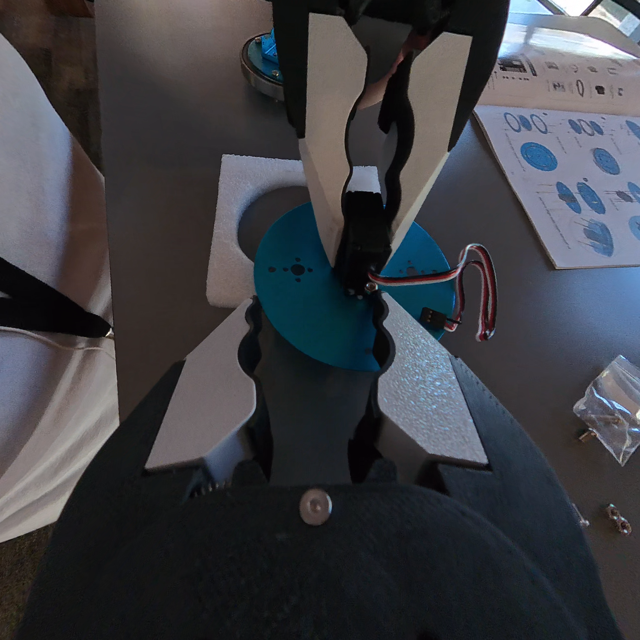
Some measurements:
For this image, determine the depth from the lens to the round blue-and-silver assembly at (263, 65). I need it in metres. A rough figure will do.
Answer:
I'd say 0.23 m.
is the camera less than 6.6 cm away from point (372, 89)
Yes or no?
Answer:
no
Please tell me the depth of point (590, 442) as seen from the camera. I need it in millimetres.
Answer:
It's 161 mm away.
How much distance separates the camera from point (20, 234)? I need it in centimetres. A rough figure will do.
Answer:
Depth: 15 cm.
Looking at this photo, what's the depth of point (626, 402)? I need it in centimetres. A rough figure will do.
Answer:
Looks like 17 cm.
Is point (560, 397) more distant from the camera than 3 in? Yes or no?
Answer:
yes
